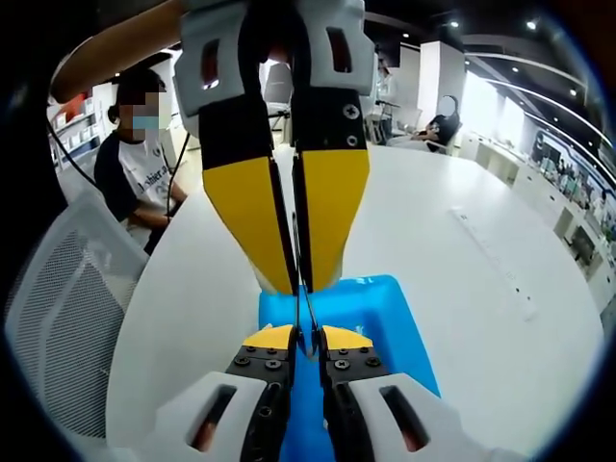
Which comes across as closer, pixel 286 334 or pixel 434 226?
pixel 286 334

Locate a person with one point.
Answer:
(139,165)

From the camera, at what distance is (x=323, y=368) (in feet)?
0.224

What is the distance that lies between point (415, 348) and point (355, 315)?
77 mm

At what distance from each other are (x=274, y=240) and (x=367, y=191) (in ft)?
1.253

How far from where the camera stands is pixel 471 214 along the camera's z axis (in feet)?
1.166

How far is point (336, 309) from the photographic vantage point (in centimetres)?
18.5

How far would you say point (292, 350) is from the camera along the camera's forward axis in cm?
8.2

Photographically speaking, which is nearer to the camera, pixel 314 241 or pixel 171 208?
pixel 314 241

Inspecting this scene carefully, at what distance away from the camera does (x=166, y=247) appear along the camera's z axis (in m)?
0.270

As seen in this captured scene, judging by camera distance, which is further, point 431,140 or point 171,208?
point 431,140

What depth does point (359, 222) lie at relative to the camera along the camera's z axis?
0.323m

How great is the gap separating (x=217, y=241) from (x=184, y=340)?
160 mm

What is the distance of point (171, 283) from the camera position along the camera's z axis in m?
0.219

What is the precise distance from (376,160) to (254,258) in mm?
597

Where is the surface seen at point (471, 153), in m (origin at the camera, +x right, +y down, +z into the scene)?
(2.311, -1.170, 2.072)

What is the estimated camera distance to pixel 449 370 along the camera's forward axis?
13.6 cm

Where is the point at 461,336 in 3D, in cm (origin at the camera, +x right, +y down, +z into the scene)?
(17.3, 11.6, 16.3)
